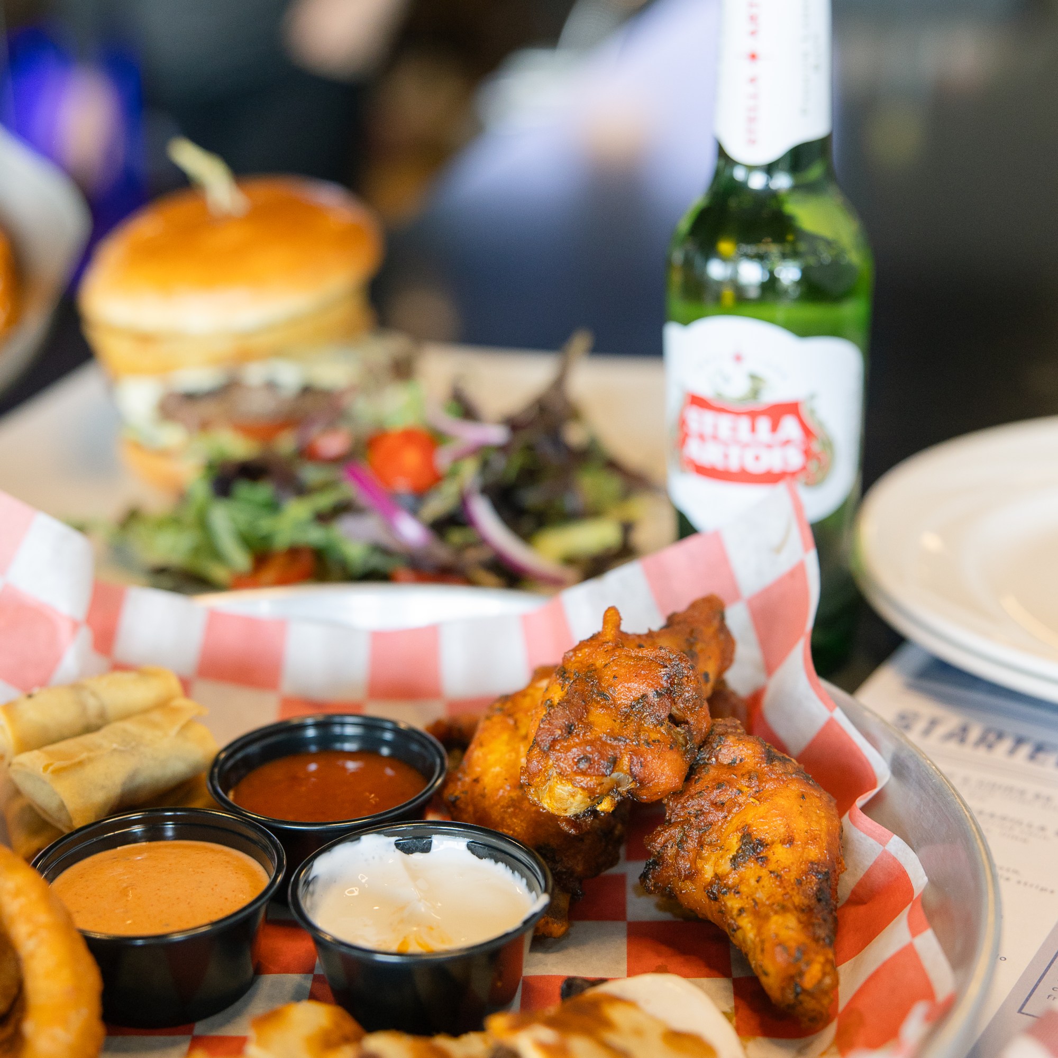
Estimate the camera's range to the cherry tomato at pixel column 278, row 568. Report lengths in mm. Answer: 631
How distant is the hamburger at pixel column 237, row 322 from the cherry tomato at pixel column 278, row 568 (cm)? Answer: 14.2
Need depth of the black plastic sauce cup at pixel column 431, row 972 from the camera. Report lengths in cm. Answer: 39.3
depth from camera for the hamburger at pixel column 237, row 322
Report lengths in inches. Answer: 28.8
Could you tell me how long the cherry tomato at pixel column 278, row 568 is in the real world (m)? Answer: 0.030
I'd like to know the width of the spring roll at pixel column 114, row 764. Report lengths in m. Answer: 0.020
